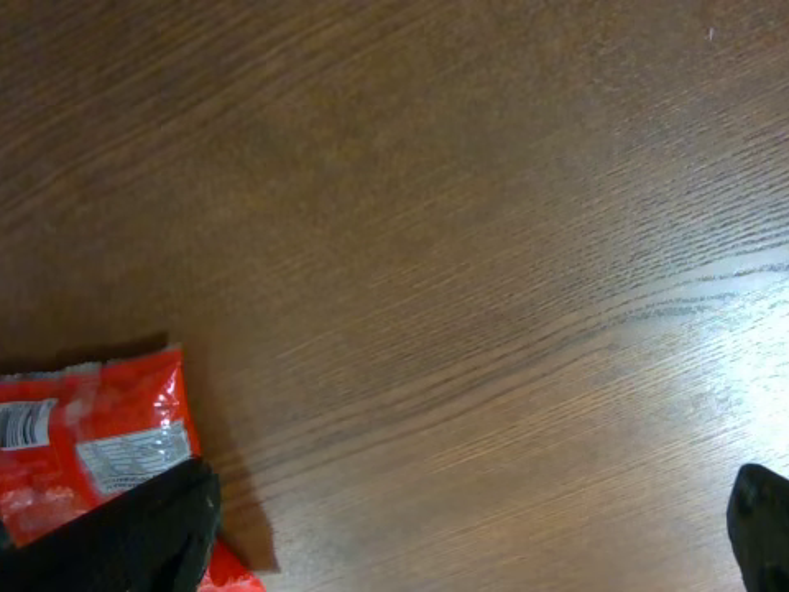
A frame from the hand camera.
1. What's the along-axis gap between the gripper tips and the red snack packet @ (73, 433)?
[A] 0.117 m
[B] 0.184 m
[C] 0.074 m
[A] 0.117 m
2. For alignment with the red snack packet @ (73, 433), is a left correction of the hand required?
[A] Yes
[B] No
[A] Yes
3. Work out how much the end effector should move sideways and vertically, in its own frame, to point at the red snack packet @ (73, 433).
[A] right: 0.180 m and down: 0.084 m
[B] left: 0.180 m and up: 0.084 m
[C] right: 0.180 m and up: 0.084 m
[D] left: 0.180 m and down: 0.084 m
[D] left: 0.180 m and down: 0.084 m
